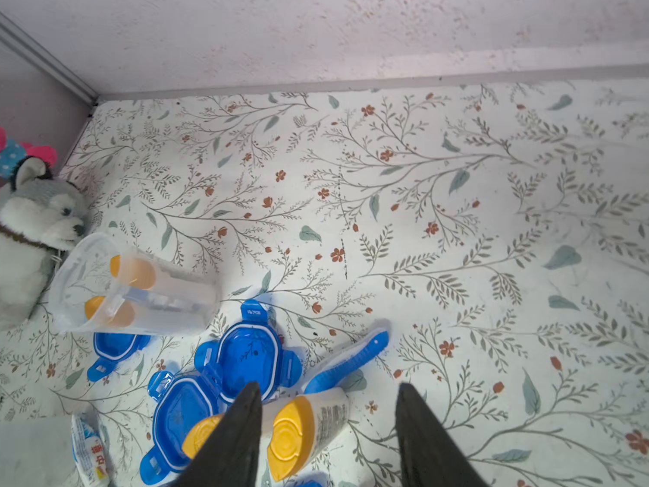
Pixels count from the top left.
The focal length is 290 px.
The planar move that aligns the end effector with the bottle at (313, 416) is 1.2 centimetres to the left and 10.0 centimetres down.
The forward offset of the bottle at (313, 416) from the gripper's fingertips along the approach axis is 6.0 centimetres.
